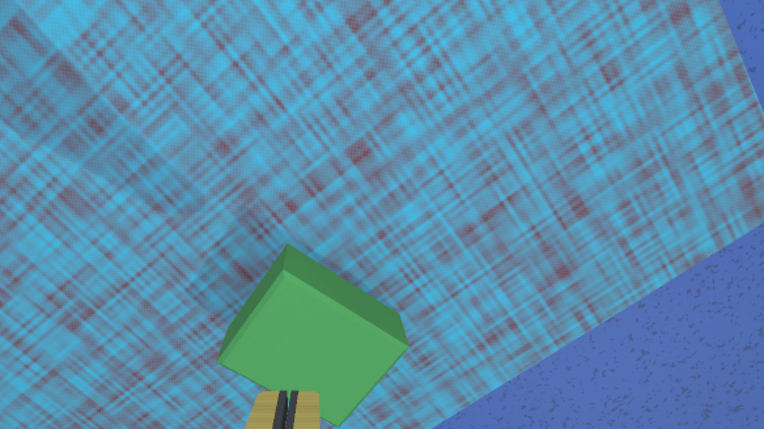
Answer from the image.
gripper lateral delta to the block = right: 0.3 centimeters
gripper approach offset of the block = 2.7 centimeters
TCP delta to pixel (636, 41) = right: 8.0 centimeters; up: 6.4 centimeters; forward: 5.0 centimeters
gripper tip distance to pixel (7, 398) = 10.5 centimeters
